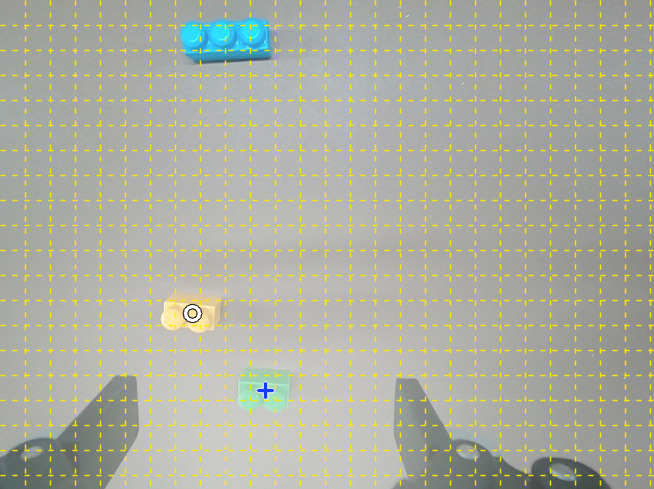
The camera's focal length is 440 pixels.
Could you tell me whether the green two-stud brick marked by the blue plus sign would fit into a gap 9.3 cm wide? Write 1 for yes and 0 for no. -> 1
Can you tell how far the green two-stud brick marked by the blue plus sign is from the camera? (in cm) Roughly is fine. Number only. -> 53
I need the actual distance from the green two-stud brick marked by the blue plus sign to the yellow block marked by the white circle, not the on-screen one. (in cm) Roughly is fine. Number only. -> 13
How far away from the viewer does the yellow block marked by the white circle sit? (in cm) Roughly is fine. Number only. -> 51
